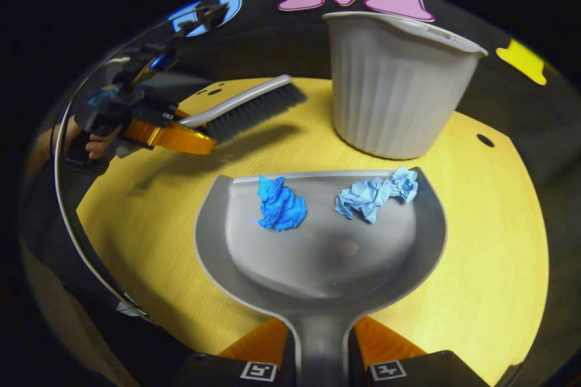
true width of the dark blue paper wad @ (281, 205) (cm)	4.4
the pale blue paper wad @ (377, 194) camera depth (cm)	18.3
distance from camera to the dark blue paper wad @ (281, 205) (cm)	18.7
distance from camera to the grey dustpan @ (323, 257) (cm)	17.9
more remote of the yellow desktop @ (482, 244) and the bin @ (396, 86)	yellow desktop
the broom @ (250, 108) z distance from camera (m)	0.189
